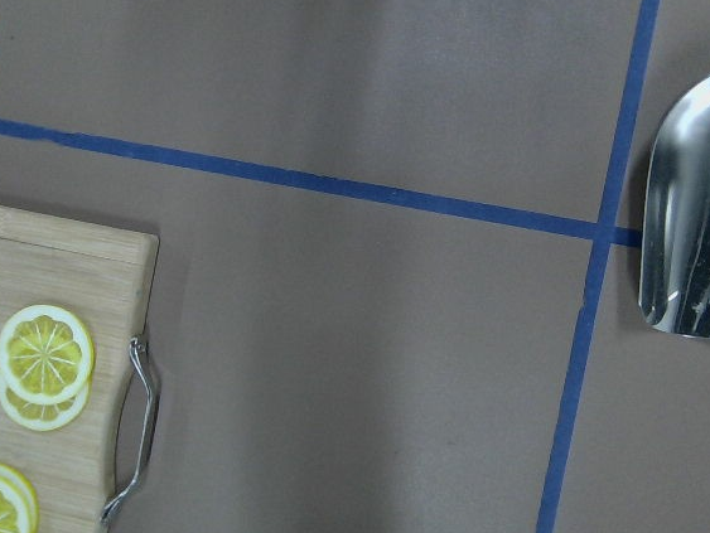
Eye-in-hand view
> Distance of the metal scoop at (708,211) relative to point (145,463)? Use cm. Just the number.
36.0
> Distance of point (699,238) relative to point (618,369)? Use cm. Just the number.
8.6
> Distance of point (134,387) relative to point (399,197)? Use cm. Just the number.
20.2
